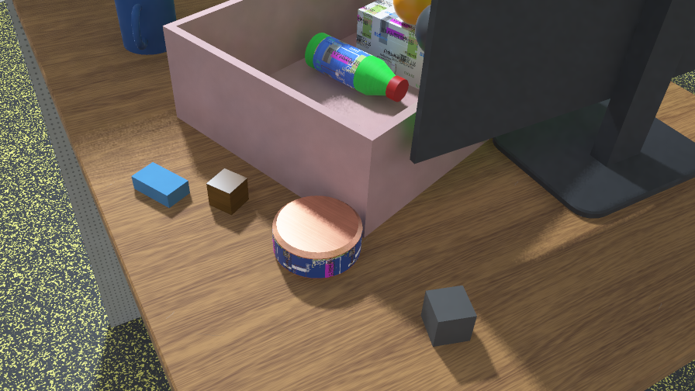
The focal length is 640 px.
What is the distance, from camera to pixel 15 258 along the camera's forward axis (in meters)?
1.748

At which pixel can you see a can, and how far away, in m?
[317, 237], 0.585 m

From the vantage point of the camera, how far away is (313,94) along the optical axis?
826 mm

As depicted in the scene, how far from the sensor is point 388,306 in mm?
572

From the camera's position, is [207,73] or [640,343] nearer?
[640,343]

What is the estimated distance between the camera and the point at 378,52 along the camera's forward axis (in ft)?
2.826

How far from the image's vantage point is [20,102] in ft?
7.594

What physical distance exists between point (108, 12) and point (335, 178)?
573 millimetres

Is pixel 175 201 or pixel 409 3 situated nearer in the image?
pixel 175 201

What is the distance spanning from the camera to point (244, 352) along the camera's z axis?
52.9 centimetres

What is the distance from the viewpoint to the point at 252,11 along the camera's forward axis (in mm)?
778

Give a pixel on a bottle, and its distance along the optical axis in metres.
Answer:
(354, 67), 0.804 metres

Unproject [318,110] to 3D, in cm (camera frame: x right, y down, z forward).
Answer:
(-2.7, -7.8, 58.9)

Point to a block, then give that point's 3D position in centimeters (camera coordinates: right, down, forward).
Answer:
(227, 191), at (-11.9, -0.4, 63.6)

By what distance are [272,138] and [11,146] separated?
1793 millimetres

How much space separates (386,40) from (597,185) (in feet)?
1.075

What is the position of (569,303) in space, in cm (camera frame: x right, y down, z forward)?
(20.3, 9.9, 58.4)

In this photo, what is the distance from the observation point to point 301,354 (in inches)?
20.85

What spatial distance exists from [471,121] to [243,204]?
0.812 feet

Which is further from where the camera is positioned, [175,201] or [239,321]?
[175,201]
